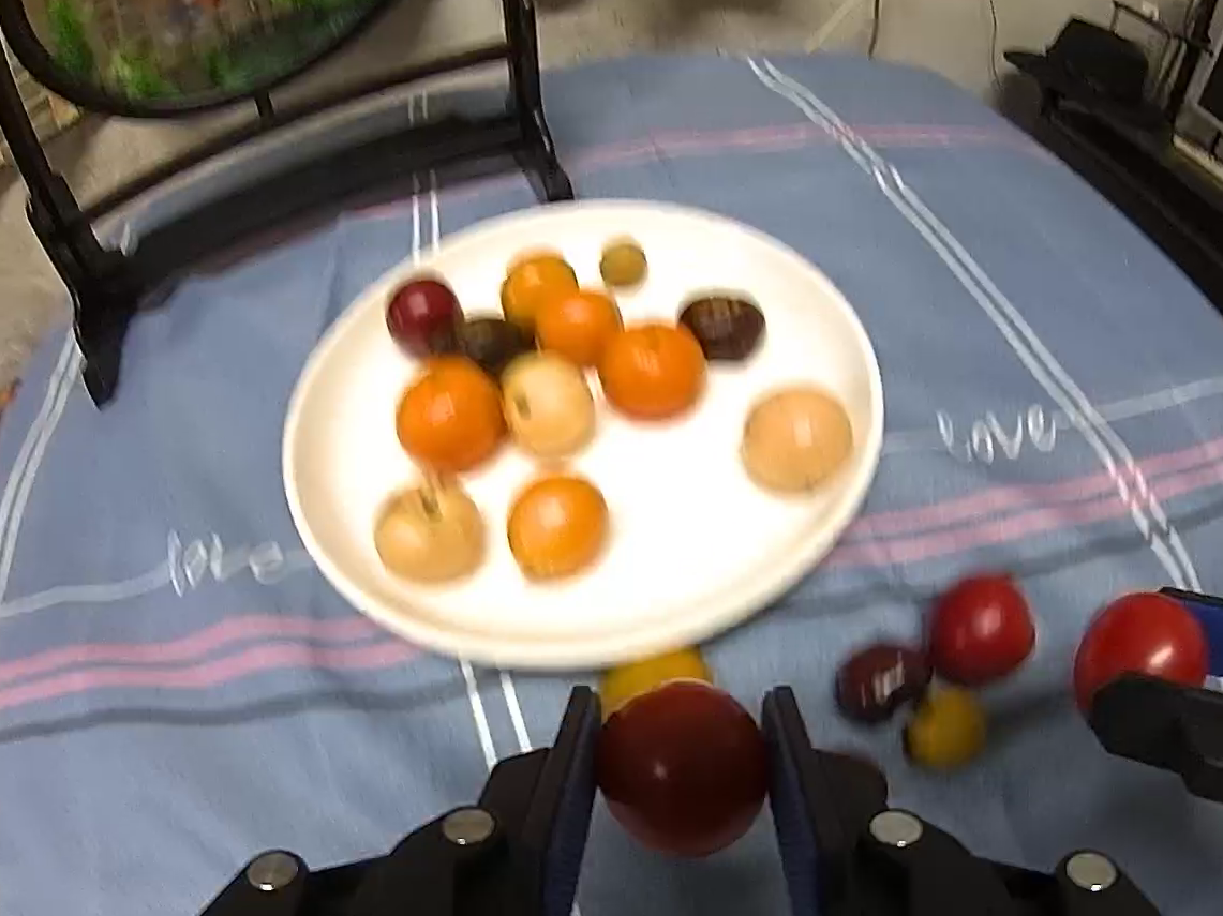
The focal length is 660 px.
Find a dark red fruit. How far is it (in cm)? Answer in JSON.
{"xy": [682, 767], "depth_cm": 10.4}
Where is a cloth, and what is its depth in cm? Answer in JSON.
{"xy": [196, 767], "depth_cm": 19.5}
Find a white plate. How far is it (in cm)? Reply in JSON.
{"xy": [337, 489], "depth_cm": 24.6}
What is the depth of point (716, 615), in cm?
20.3
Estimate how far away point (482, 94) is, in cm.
48.1
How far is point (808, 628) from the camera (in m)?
0.238
